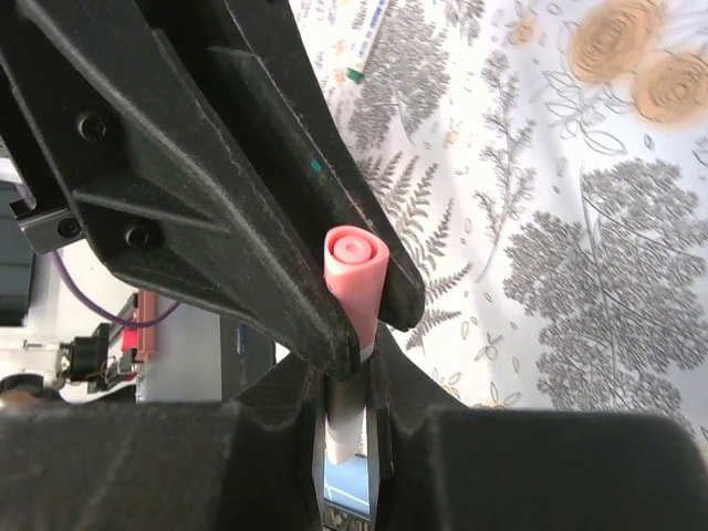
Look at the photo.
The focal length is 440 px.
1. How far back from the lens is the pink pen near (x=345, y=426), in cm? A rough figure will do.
12 cm
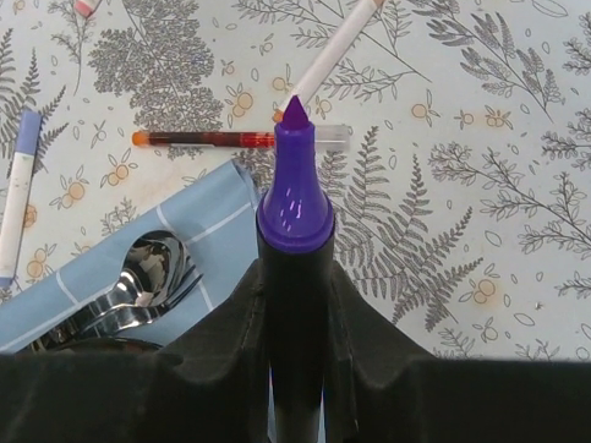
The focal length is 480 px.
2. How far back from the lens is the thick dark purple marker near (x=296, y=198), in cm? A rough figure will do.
9 cm
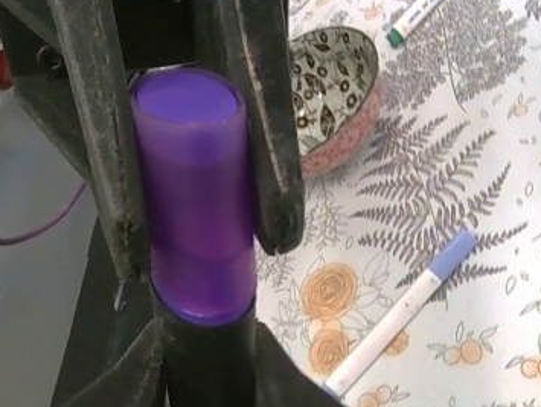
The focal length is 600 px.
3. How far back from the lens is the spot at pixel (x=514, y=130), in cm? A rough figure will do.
38 cm
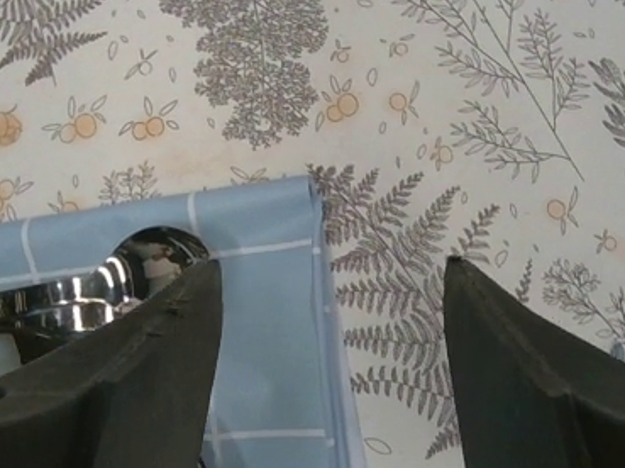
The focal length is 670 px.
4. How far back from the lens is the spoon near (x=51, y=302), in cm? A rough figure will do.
32 cm
